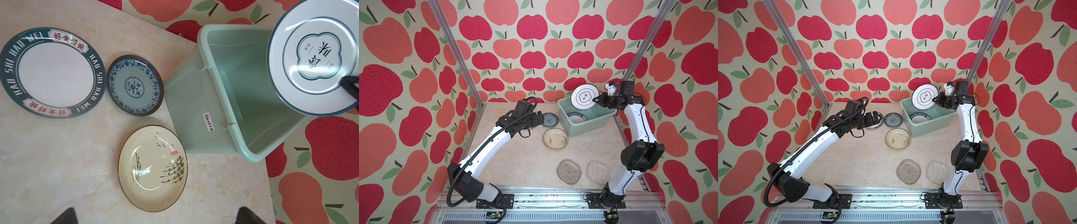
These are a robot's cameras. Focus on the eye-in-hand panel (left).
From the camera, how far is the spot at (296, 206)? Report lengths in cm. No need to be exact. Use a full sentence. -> Along the camera's viewing axis, the spot at (296, 206) is 64 cm out.
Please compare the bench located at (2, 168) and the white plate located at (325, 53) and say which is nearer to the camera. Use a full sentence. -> Looking at the bench located at (2, 168) and the white plate located at (325, 53), what sits nearer the lens is the bench.
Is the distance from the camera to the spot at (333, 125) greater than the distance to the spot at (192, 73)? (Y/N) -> Y
